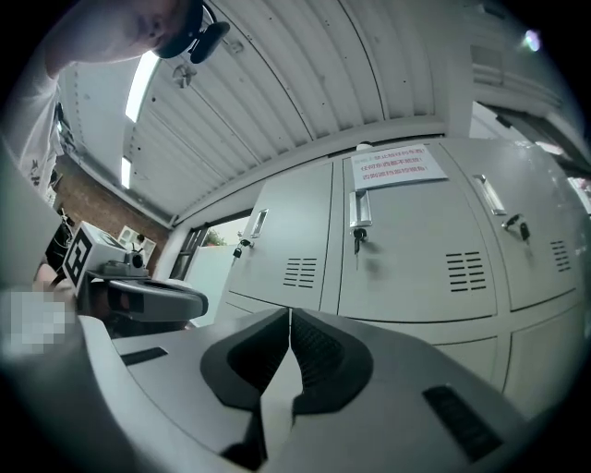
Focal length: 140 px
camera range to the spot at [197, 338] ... 2.0 in
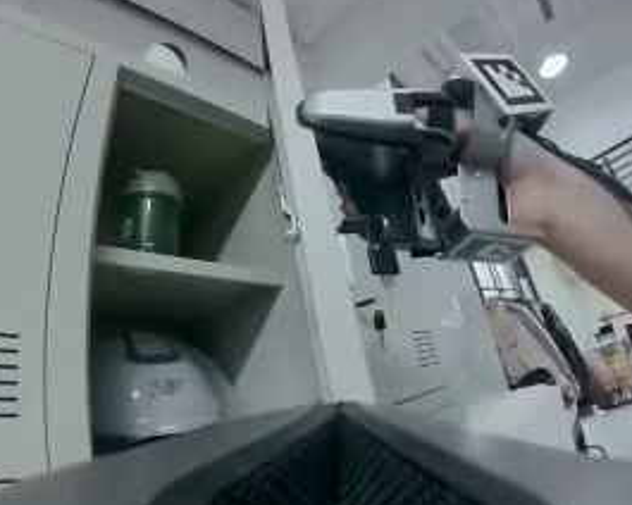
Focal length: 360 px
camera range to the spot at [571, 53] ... 168.9 in
